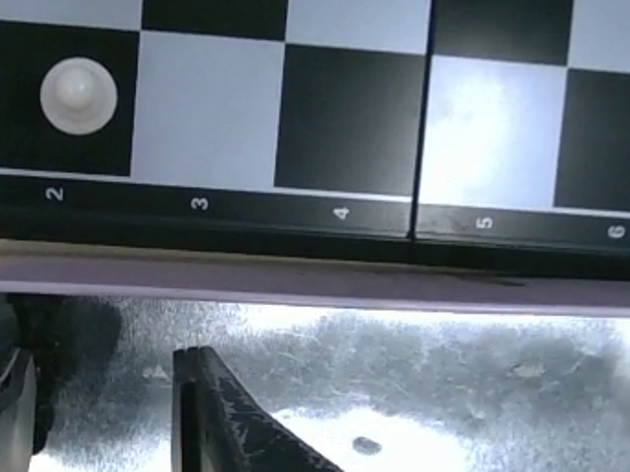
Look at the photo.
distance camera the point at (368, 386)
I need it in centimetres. About 20.0 cm.
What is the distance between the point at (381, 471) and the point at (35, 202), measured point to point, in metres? That's roughly 0.106 m.
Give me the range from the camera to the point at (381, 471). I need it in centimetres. 20.0 cm or so.
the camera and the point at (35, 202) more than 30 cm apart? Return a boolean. False
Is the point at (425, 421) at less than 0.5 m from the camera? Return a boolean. True
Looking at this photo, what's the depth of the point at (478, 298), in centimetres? Depth: 16.0 cm.
